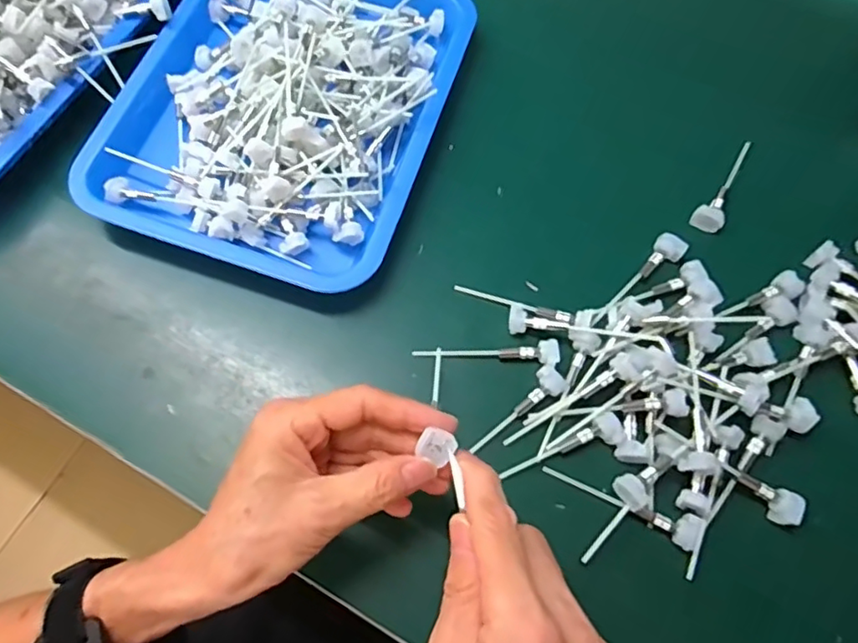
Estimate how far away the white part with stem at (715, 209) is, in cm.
41.6
